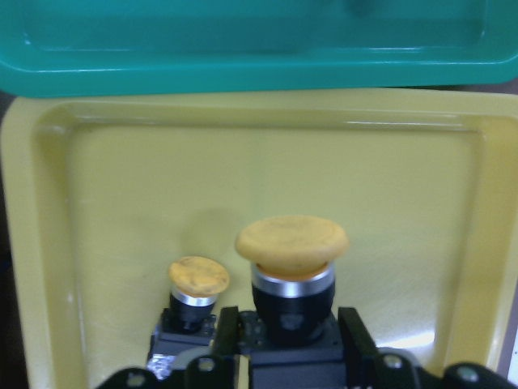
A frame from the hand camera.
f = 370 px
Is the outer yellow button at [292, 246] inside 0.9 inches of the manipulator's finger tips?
No.
